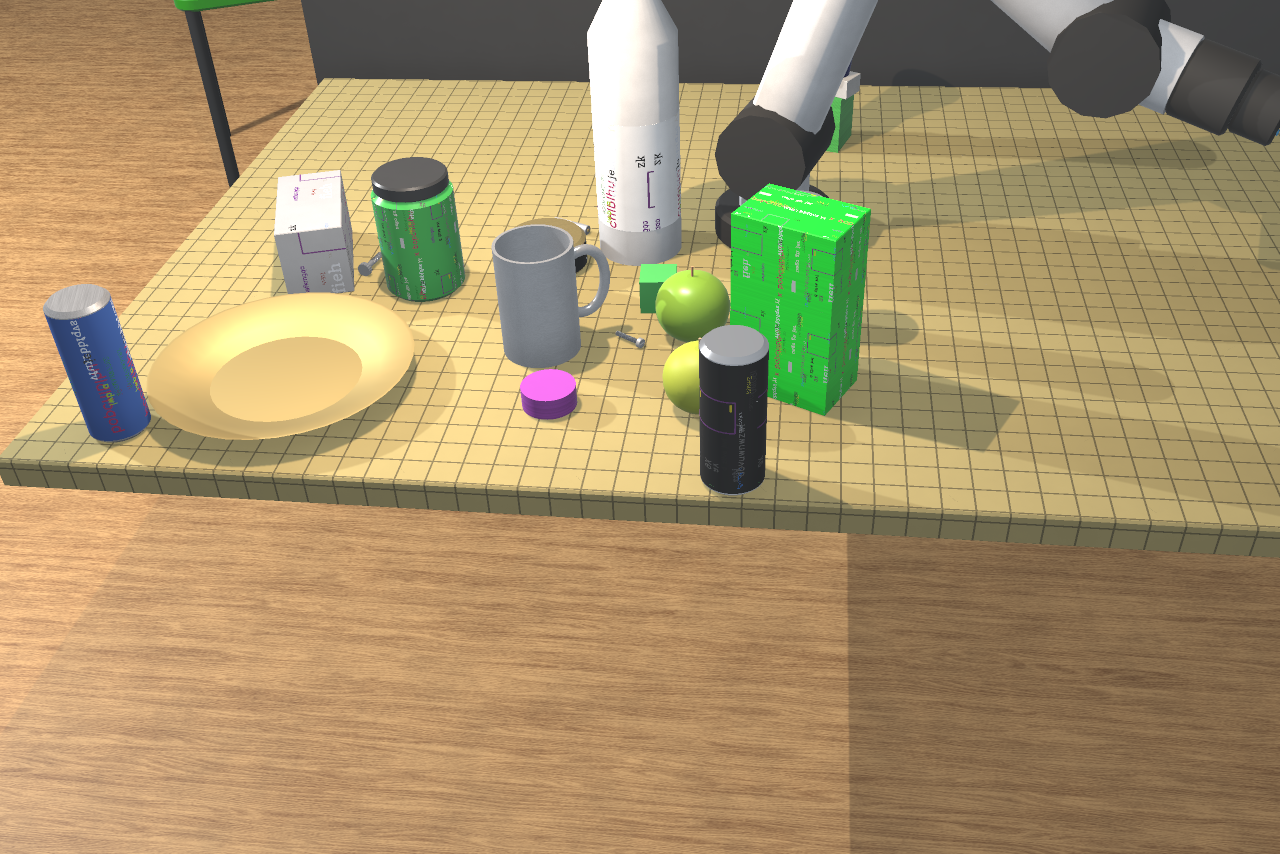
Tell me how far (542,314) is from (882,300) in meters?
0.35

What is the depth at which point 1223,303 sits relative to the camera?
3.969ft

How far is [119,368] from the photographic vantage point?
3.469ft

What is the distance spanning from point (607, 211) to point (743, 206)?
0.28 meters

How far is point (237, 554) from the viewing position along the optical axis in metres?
1.87

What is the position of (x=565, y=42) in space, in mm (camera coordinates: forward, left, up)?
(1693, 101, 522)

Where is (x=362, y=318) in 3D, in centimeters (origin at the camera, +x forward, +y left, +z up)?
(121.5, 27.0, 10.6)

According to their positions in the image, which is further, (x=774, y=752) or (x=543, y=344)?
(x=774, y=752)

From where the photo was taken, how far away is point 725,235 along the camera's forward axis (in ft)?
4.34

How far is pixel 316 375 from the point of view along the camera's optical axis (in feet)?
3.80

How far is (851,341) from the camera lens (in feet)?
3.55

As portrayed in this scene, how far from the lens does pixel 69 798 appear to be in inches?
60.04

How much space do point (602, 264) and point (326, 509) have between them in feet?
3.10

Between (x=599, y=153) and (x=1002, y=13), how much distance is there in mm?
662

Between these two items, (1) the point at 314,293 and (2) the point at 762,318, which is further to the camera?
(1) the point at 314,293

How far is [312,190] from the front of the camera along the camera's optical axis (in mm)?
1310
